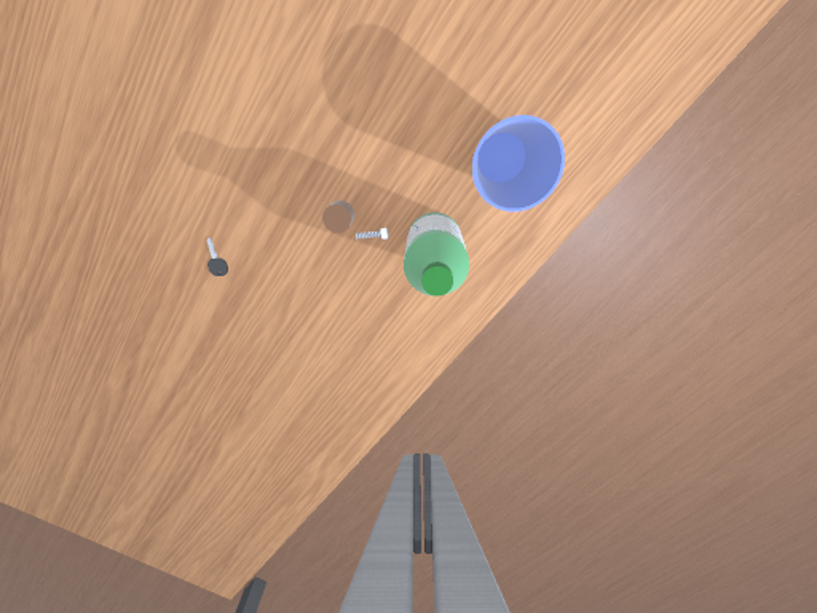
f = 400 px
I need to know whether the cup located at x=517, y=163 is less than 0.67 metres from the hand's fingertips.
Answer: Yep
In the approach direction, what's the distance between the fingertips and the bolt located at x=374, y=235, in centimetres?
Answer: Estimated 39.0 centimetres.
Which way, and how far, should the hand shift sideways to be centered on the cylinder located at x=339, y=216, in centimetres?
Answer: 9.5 centimetres to the left, approximately.
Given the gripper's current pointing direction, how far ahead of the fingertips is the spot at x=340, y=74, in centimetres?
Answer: Around 40.2 centimetres to go.
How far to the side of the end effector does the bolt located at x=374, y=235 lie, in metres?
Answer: Approximately 0.055 metres to the left.
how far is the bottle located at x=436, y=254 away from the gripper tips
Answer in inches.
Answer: Around 10.7 inches, I'd say.
